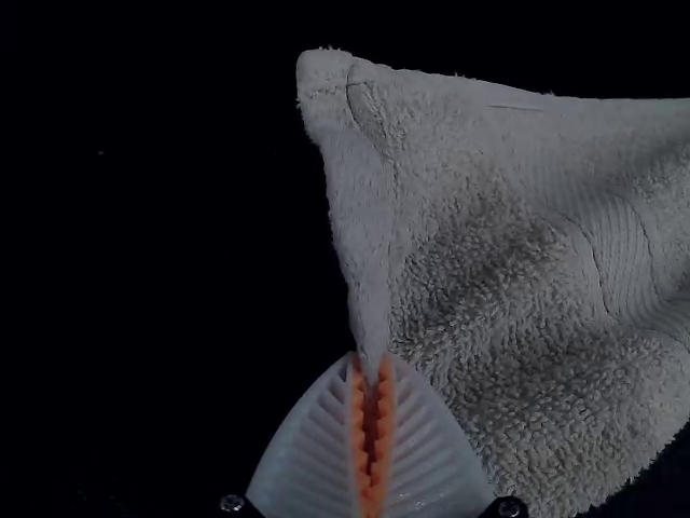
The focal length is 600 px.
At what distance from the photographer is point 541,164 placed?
17.4 cm

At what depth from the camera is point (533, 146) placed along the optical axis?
0.576 feet

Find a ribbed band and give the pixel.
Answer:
(628, 264)

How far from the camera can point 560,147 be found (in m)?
0.176

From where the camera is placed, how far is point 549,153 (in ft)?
0.575

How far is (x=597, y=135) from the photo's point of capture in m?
0.178

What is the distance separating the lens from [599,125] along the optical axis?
0.587 ft

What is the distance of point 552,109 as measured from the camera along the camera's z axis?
0.589ft

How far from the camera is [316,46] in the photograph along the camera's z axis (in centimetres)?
22.3
